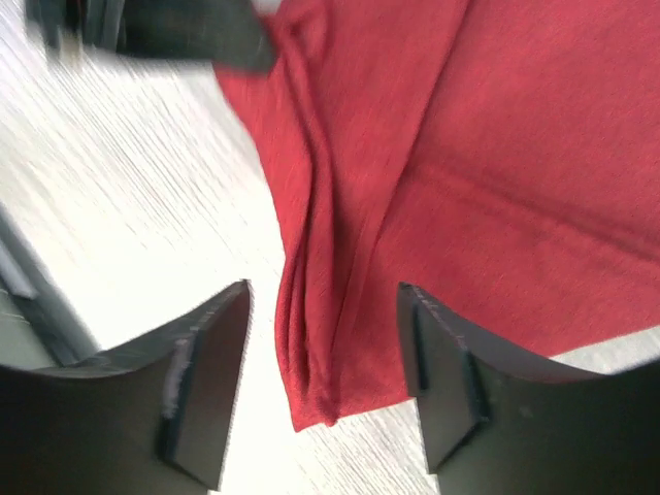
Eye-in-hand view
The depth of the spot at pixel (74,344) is 10.8 inches.
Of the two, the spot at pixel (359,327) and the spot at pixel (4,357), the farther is the spot at pixel (4,357).
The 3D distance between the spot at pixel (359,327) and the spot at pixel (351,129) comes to 4.2 inches.
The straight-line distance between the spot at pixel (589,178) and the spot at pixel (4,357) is 15.2 inches.
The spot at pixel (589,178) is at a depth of 7.8 inches.
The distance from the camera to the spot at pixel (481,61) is 8.0 inches.
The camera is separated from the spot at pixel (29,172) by 10.6 inches.
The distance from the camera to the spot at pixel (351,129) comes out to 8.5 inches.
